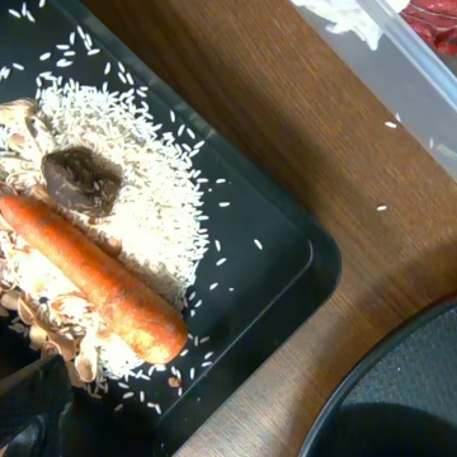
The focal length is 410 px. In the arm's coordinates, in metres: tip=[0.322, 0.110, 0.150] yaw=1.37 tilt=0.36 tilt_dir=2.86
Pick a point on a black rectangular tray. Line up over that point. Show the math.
Black rectangular tray: at (277, 279)
Spot straight below the gripper: (265, 261)
Offset right in the picture: about 0.007 m
Offset up in the picture: about -0.012 m
Picture right, in the arm's axes = (cos(yaw), sin(yaw)) = (cos(1.37), sin(1.37)) = (0.199, 0.980)
Picture up, in the arm's axes = (-sin(yaw), cos(yaw)) = (-0.980, 0.199)
Move = offset right * picture right + offset up * picture up = 0.007 * (0.199, 0.980) + (-0.012) * (-0.980, 0.199) = (0.013, 0.004) m
New position = tip + move = (0.322, 0.110) + (0.013, 0.004) = (0.335, 0.114) m
Distance to move = sqrt(0.013^2 + 0.004^2) = 0.014 m
Already lined up (within 0.02 m)? 0.014 < 0.02, so yes
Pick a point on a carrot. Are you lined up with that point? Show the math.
Carrot: at (141, 317)
Spot straight below the gripper: (265, 261)
Offset right in the picture: about -0.066 m
Offset up in the picture: about -0.027 m
Picture right, in the arm's axes = (cos(yaw), sin(yaw)) = (cos(1.37), sin(1.37)) = (0.199, 0.980)
Picture up, in the arm's axes = (-sin(yaw), cos(yaw)) = (-0.980, 0.199)
Move = offset right * picture right + offset up * picture up = -0.066 * (0.199, 0.980) + (-0.027) * (-0.980, 0.199) = (0.013, -0.070) m
New position = tip + move = (0.322, 0.110) + (0.013, -0.070) = (0.335, 0.040) m
Distance to move = sqrt(0.013^2 + (-0.070)^2) = 0.071 m
Lined up (within 0.02 m)? 0.071 >= 0.02, so no
